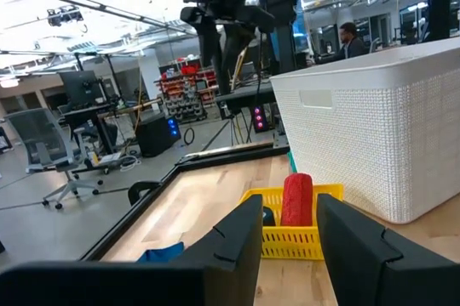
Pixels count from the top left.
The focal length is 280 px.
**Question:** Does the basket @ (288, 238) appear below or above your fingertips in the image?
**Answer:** Below.

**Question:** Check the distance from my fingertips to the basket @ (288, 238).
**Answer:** ~250 millimetres.

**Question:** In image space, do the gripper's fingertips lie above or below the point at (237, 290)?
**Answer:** Above.

